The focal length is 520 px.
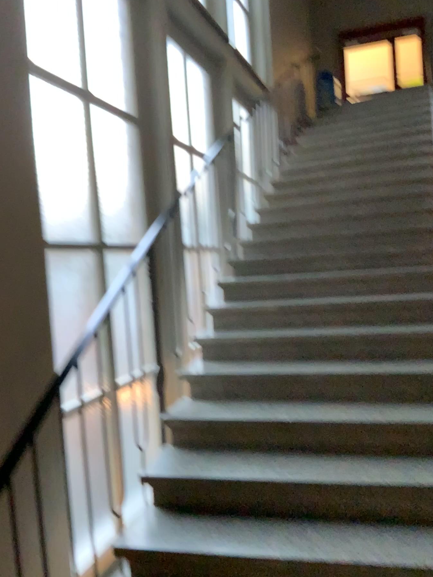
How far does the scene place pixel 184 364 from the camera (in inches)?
145

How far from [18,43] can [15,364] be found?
127cm

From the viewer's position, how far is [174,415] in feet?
8.70

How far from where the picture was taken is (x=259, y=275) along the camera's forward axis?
3.94m

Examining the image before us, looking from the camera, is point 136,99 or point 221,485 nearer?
point 221,485

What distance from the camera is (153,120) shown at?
3.68m

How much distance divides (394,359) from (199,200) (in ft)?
6.29

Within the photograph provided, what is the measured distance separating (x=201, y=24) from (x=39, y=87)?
2194 millimetres

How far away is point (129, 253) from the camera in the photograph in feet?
10.8

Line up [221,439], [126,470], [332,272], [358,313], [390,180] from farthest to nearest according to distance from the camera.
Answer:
[390,180] → [332,272] → [358,313] → [126,470] → [221,439]

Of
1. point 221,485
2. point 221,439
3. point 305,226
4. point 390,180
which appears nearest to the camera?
point 221,485

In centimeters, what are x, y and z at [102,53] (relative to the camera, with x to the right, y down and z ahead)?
(-78, -162, 355)

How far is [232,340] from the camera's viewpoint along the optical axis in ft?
10.7

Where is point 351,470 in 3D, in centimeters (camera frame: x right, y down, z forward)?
(57, 77, 219)

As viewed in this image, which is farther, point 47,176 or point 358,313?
point 358,313

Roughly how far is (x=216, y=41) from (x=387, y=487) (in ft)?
13.3

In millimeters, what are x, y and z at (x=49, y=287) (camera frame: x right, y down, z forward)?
(-845, -7, 2625)

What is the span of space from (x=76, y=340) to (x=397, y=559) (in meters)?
1.73

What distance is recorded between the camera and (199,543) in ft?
6.63

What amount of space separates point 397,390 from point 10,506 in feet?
5.90

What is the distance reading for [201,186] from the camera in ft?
13.1

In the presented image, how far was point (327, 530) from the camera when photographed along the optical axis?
2045 mm

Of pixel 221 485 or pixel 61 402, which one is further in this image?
pixel 221 485
